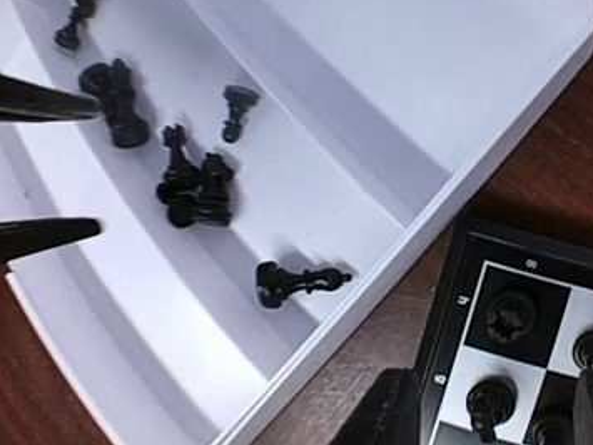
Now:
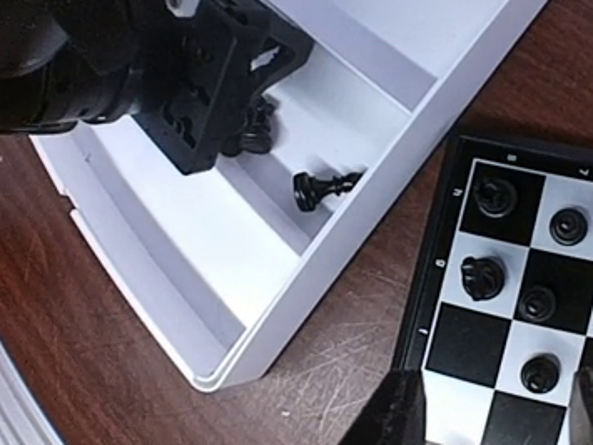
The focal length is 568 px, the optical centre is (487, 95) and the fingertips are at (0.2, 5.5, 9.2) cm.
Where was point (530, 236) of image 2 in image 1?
[548, 357]
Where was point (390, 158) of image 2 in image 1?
[387, 269]
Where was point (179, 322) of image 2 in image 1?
[137, 411]
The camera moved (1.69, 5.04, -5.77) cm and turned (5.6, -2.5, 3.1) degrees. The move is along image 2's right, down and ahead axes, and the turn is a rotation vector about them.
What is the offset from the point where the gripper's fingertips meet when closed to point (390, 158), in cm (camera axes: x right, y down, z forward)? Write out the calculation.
Match in image 1: (387, 269)
Lens distortion: small
Without the rotation = (387, 269) rotated by (-5.6, 2.5, -3.1) degrees = (421, 335)
Shift in y = 335 - 158 = 177 px
Pixels from centre = 335 - 95 = 240 px
Depth = (focal length * move down - pixels from centre * move ahead) / shift = (568 * 5.04 - 240 * (-5.77)) / 177 = (2862.72 - (-1384.8)) / 177 = 4247.52 / 177 = 24.0 cm
Right of the camera = (x - centre x) * depth / focal length = (390 - 487) * 24.0 / 568 = -4.1 cm
Down from the camera = (y - centre y) * depth / focal length = (158 - 95) * 24.0 / 568 = 2.7 cm
From the fingertips = (right, down, depth) - fingertips = (-4.1, 2.7, 24.0) - (0.2, 5.5, 9.2) = (-4.3, -2.8, 14.8) cm
Would closing now pinch that exact spot? no
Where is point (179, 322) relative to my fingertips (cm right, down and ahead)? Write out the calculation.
Match in image 1: (137, 411)
Lens distortion: too large to triangulate
Depth by eye: about 24.2 cm
Right of the camera: about -15.6 cm
Down from the camera: about 11.4 cm
From the fingertips = (right, down, depth) - fingertips = (-15.6, 11.4, 24.2) - (0.2, 5.5, 9.2) = (-15.8, 5.9, 15.0) cm
Would closing now pinch that exact spot? no
